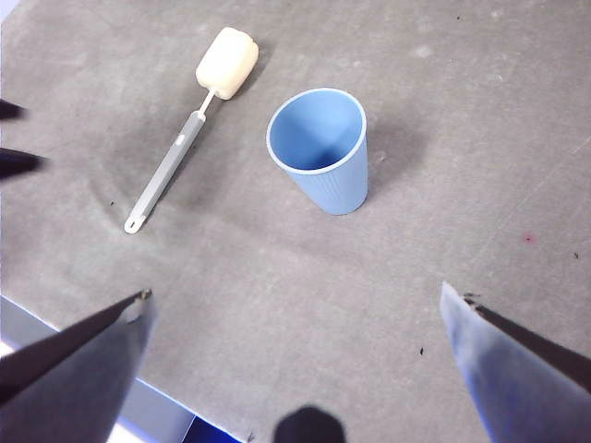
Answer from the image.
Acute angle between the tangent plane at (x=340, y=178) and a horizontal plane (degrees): 82 deg
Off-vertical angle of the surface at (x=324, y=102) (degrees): 6 deg
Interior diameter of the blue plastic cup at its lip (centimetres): 8 centimeters
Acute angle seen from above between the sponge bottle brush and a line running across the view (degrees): 52 deg
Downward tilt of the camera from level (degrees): 61 deg
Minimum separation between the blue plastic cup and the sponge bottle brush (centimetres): 15 centimeters
